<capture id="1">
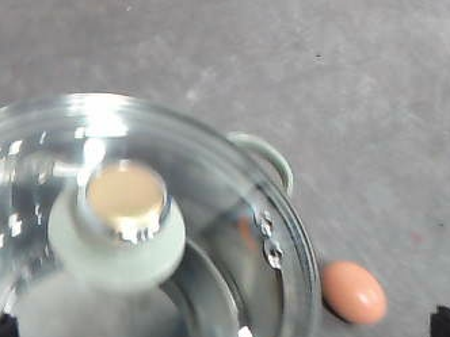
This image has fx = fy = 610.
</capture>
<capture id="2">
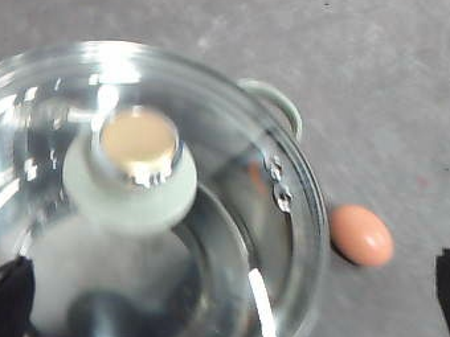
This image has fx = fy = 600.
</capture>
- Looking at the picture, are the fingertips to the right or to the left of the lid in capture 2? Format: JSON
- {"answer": "right"}
